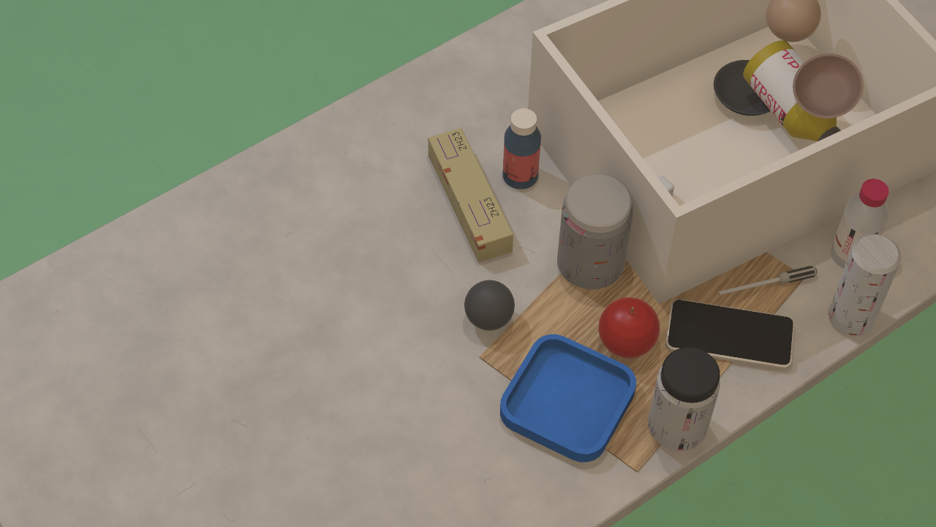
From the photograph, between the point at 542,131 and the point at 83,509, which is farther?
the point at 542,131

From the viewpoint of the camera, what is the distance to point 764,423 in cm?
250.3

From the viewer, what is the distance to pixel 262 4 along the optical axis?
299.4cm

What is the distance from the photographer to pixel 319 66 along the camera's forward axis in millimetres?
2908

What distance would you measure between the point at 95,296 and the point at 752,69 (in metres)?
0.826

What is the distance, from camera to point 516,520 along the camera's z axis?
166.8 cm

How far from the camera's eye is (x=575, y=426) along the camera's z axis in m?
1.725

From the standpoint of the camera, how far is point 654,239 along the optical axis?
1.754 meters

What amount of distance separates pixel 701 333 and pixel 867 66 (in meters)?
0.424

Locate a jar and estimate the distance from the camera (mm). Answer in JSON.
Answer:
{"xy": [684, 399], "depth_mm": 1620}

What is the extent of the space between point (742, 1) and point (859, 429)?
83.3 cm

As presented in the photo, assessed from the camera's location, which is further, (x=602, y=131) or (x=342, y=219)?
(x=342, y=219)

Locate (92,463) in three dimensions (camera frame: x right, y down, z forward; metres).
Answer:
(-0.403, 0.215, 1.701)

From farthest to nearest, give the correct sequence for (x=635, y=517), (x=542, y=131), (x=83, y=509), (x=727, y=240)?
(x=635, y=517), (x=542, y=131), (x=727, y=240), (x=83, y=509)

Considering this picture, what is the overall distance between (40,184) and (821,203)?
1.476 metres

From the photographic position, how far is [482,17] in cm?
297.9

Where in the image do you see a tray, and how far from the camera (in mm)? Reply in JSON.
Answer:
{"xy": [567, 397], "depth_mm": 1745}

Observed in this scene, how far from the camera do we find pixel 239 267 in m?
1.844

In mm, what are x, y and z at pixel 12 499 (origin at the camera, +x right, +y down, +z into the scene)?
(-482, 250, 1677)
